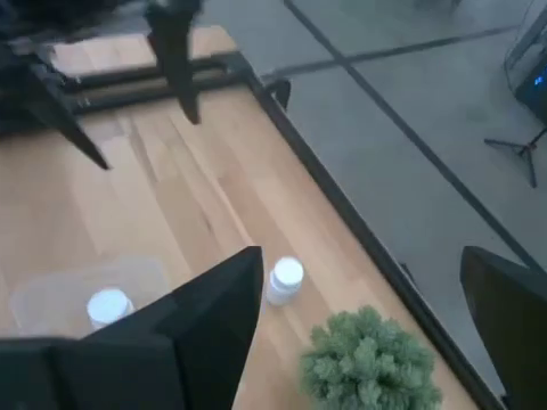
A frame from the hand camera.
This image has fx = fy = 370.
Once the picture is rotated 180 degrees, which would have the larger top-origin y pixel value, the green spiky plant or the white bottle near (286, 275)? the white bottle
Turned upside down by a half turn, would the image show the green spiky plant in its left half? yes
